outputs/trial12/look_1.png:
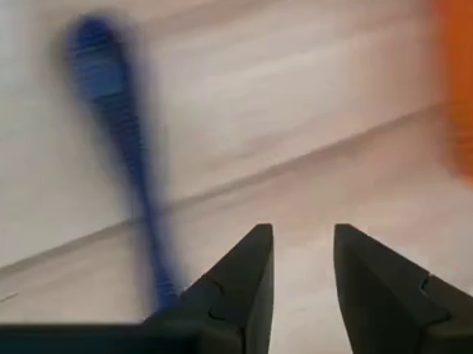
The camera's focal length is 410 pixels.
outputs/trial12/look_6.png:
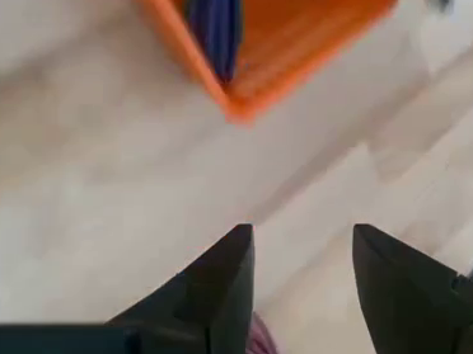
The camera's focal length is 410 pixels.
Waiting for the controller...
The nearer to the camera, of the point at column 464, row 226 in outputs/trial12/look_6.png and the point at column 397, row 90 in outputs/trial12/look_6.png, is the point at column 397, row 90 in outputs/trial12/look_6.png.
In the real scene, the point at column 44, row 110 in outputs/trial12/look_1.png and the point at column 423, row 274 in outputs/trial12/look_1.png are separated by 0.141 m, point to point.
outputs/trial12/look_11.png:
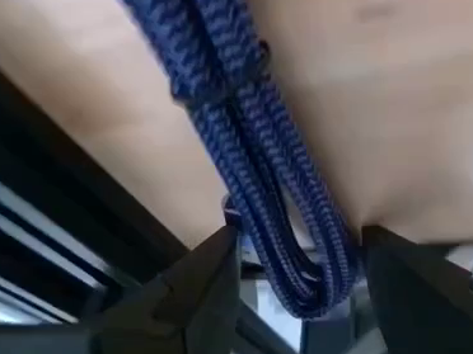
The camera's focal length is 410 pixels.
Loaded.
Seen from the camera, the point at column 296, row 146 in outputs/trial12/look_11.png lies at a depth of 0.077 m.
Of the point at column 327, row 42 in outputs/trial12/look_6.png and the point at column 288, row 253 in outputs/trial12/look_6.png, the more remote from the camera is the point at column 288, row 253 in outputs/trial12/look_6.png.
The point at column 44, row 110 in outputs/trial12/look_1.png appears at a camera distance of 0.157 m.
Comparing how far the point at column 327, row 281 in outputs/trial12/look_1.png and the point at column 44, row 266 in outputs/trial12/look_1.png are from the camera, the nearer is the point at column 44, row 266 in outputs/trial12/look_1.png.
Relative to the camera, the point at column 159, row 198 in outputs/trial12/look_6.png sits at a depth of 0.219 m.
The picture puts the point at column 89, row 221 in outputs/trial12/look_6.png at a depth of 0.205 m.
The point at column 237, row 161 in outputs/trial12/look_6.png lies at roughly 0.235 m from the camera.
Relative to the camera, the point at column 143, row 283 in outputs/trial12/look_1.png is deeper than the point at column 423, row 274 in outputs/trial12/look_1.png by 0.115 m.
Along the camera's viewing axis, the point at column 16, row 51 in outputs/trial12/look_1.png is 0.150 m out.
